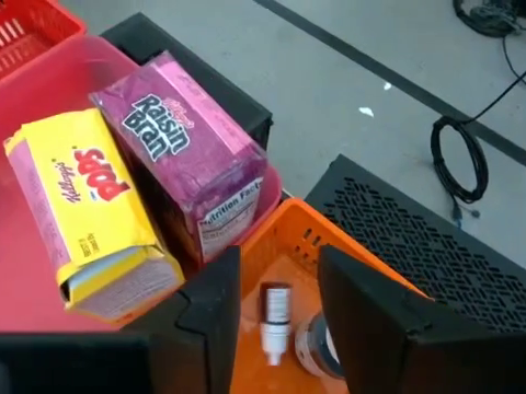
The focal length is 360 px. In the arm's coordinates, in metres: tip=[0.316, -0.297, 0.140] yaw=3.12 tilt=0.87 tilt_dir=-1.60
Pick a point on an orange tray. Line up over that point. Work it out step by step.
Orange tray: pixel (304, 287)
Where the gripper would land: (259, 325)
Offset right in the picture ≈ 0.031 m
Offset up in the picture ≈ 0.029 m
Picture right, in the arm's axes = (cos(yaw), sin(yaw)) = (cos(3.12), sin(3.12)) = (-1.000, 0.022)
Picture up, in the arm's axes = (-sin(yaw), cos(yaw)) = (-0.022, -1.000)
Move = offset right * picture right + offset up * picture up = 0.031 * (-1.000, 0.022) + 0.029 * (-0.022, -1.000) = (-0.032, -0.028) m
Target = tip + move = (0.316, -0.297) + (-0.032, -0.028) = (0.284, -0.325) m
Distance to move = sqrt((-0.032)^2 + (-0.028)^2) = 0.043 m
Lined up already (within 0.02 m)? 0.043 >= 0.02, so no
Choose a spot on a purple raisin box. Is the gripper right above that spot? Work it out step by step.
Purple raisin box: pixel (193, 153)
Where the gripper would land: (259, 325)
Offset right in the picture ≈ -0.030 m
Offset up in the picture ≈ 0.046 m
Picture right, in the arm's axes = (cos(yaw), sin(yaw)) = (cos(3.12), sin(3.12)) = (-1.000, 0.022)
Picture up, in the arm's axes = (-sin(yaw), cos(yaw)) = (-0.022, -1.000)
Move = offset right * picture right + offset up * picture up = -0.030 * (-1.000, 0.022) + 0.046 * (-0.022, -1.000) = (0.029, -0.047) m
Target = tip + move = (0.316, -0.297) + (0.029, -0.047) = (0.345, -0.344) m
Distance to move = sqrt(0.029^2 + (-0.047)^2) = 0.055 m
Lined up (within 0.02 m)? 0.055 >= 0.02, so no
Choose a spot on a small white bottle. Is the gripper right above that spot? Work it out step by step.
Small white bottle: pixel (274, 317)
Where the gripper would land: (259, 325)
Offset right in the picture ≈ 0.009 m
Offset up in the picture ≈ 0.003 m
Picture right, in the arm's axes = (cos(yaw), sin(yaw)) = (cos(3.12), sin(3.12)) = (-1.000, 0.022)
Picture up, in the arm's axes = (-sin(yaw), cos(yaw)) = (-0.022, -1.000)
Move = offset right * picture right + offset up * picture up = 0.009 * (-1.000, 0.022) + 0.003 * (-0.022, -1.000) = (-0.009, -0.003) m
Target = tip + move = (0.316, -0.297) + (-0.009, -0.003) = (0.307, -0.300) m
Distance to move = sqrt((-0.009)^2 + (-0.003)^2) = 0.009 m
Lined up (within 0.02 m)? 0.009 < 0.02, so yes
